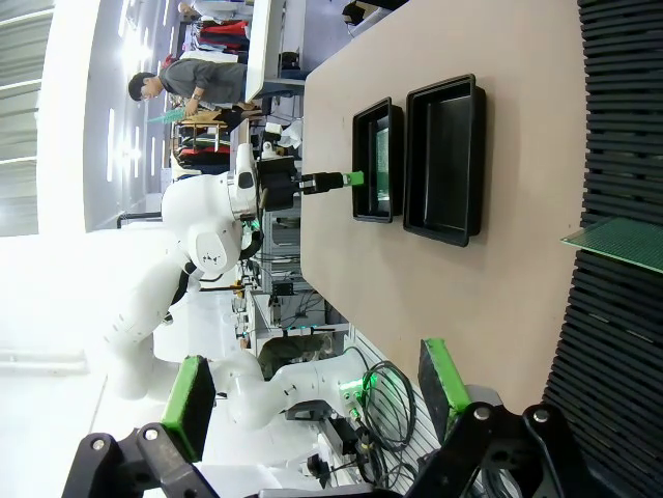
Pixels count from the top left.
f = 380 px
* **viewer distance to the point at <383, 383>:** 0.934 m
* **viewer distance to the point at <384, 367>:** 0.917 m
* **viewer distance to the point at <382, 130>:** 0.598 m
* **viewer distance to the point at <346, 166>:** 0.755 m
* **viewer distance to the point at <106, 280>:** 3.485 m
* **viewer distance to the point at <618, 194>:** 0.220 m
